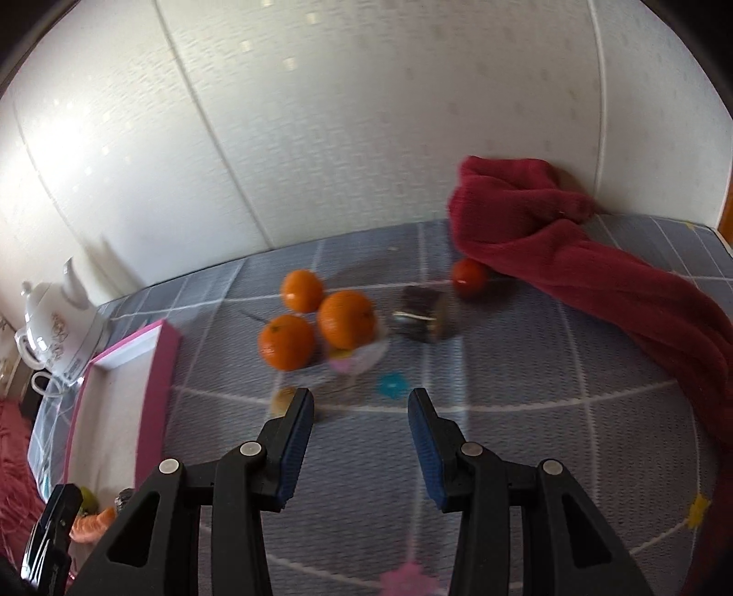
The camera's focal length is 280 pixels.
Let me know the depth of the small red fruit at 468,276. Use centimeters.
18.6 centimeters
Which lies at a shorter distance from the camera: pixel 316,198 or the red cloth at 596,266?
the red cloth at 596,266
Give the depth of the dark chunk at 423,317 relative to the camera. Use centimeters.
16.3 centimeters
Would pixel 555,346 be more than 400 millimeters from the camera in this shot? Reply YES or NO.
NO
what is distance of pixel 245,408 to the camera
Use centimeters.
19.0 centimeters
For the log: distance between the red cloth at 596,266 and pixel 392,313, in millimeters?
153 millimeters
